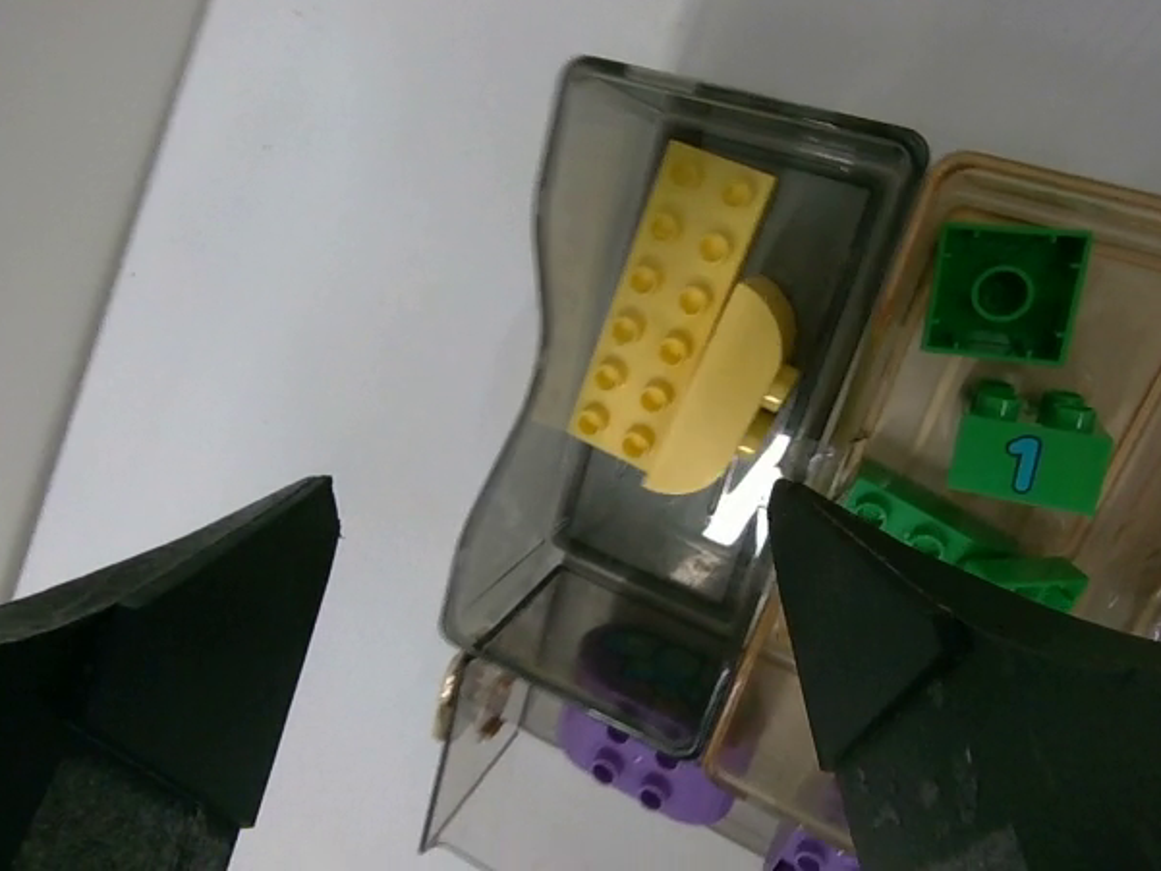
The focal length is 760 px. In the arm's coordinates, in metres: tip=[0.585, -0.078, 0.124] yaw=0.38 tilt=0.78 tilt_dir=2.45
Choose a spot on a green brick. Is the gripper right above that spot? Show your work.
Green brick: pixel (1007, 286)
Where the gripper would land: (676, 420)
Error right in the image ≈ 0.081 m
Error up in the image ≈ 0.040 m
Image right, in the arm's axes = (cos(yaw), sin(yaw)) = (cos(0.38), sin(0.38)) = (0.929, 0.371)
Image up, in the arm's axes = (-sin(yaw), cos(yaw)) = (-0.371, 0.929)
Move = error right · image right + error up · image up = 0.081 · (0.929, 0.371) + 0.040 · (-0.371, 0.929) = (0.060, 0.067) m
New position = tip + move = (0.585, -0.078) + (0.060, 0.067) = (0.645, -0.011) m
Length of the move = √(0.060² + 0.067²) = 0.090 m
Lined up (within 0.02 m)? 0.090 ≥ 0.02, so no
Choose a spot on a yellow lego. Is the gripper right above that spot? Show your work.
Yellow lego: pixel (706, 205)
Where the gripper would land: (676, 420)
Error right in the image ≈ 0.003 m
Error up in the image ≈ 0.060 m
Image right, in the arm's axes = (cos(yaw), sin(yaw)) = (cos(0.38), sin(0.38)) = (0.929, 0.371)
Image up, in the arm's axes = (-sin(yaw), cos(yaw)) = (-0.371, 0.929)
Move = error right · image right + error up · image up = 0.003 · (0.929, 0.371) + 0.060 · (-0.371, 0.929) = (-0.019, 0.057) m
New position = tip + move = (0.585, -0.078) + (-0.019, 0.057) = (0.566, -0.021) m
Length of the move = √((-0.019)² + 0.057²) = 0.060 m
Lined up (within 0.02 m)? 0.060 ≥ 0.02, so no
